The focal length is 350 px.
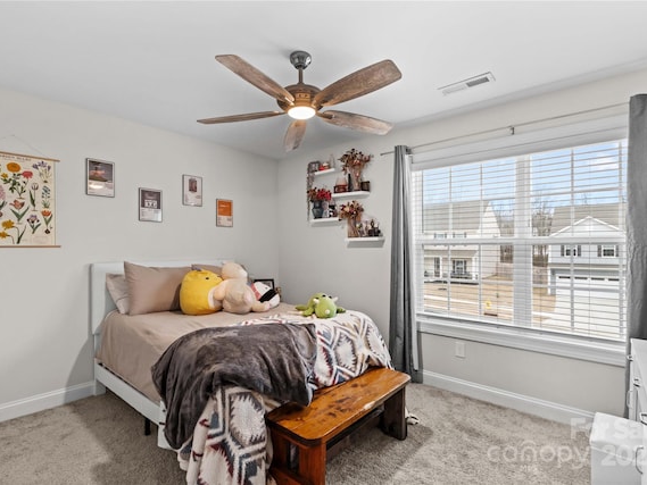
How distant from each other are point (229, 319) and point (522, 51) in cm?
265

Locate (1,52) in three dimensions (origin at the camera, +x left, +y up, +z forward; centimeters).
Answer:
(192, 113, 207)

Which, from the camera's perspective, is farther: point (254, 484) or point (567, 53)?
point (567, 53)

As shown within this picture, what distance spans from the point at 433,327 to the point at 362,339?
103 cm

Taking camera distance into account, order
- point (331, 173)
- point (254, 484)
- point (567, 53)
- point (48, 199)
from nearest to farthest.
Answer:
point (254, 484), point (567, 53), point (48, 199), point (331, 173)

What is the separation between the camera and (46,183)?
272cm

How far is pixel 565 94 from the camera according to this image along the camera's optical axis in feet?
8.22

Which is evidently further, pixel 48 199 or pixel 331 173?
pixel 331 173

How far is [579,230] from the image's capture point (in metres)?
2.51

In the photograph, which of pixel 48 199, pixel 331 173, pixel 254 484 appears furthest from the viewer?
pixel 331 173

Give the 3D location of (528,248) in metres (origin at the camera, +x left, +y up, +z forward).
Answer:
(-1.62, -0.05, 2.73)

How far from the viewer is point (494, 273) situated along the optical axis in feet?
9.56

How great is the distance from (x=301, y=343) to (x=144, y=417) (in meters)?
1.28

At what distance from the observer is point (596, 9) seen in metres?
1.71

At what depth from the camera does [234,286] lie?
289 centimetres

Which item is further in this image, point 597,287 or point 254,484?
point 597,287

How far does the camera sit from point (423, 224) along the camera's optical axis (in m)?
3.32

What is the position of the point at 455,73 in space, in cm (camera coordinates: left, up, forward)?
(-89, 115, 234)

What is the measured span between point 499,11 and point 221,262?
10.4 ft

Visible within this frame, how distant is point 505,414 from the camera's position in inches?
103

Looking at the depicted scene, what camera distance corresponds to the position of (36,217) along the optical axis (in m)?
2.67

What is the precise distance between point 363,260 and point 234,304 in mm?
1424

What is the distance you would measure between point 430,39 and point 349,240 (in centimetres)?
204
